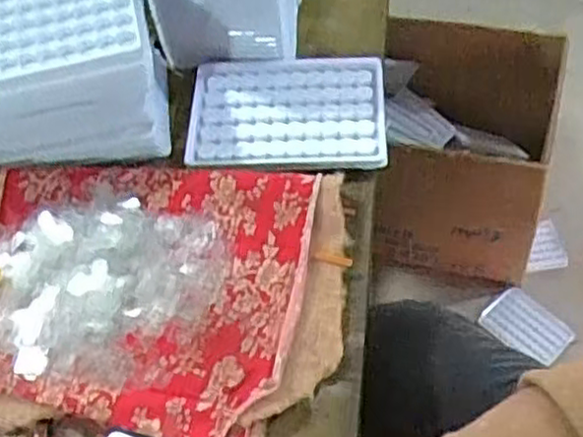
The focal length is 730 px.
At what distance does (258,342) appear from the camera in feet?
1.282

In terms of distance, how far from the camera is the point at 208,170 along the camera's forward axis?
45.2 cm

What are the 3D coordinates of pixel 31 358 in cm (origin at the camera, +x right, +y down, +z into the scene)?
(-13.8, 7.4, 39.0)

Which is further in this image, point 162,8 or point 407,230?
point 407,230

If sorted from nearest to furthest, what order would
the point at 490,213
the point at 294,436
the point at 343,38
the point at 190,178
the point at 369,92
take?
the point at 294,436 → the point at 190,178 → the point at 369,92 → the point at 343,38 → the point at 490,213

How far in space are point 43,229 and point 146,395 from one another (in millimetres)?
124

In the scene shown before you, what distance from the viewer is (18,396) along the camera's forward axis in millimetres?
381

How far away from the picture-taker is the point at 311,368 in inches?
15.05

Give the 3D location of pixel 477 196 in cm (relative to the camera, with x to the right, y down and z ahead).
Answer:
(26.3, -3.1, 102.1)

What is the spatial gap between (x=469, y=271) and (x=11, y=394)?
919 mm

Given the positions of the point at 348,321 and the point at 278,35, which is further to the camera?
the point at 278,35

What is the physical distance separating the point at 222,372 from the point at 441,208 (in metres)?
0.731

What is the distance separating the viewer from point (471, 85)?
3.872 feet

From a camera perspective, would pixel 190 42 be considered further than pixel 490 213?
No

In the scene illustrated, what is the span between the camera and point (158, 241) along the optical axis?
429 mm

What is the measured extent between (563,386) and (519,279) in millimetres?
949

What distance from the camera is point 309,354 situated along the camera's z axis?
387 millimetres

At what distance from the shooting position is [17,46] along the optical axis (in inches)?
16.70

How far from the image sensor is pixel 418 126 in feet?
3.984

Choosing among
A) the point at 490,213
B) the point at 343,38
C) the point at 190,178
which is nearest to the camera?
the point at 190,178

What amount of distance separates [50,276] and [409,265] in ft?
2.755

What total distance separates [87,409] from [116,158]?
0.176m

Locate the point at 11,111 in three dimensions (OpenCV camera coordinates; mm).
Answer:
(-165, -63, 434)
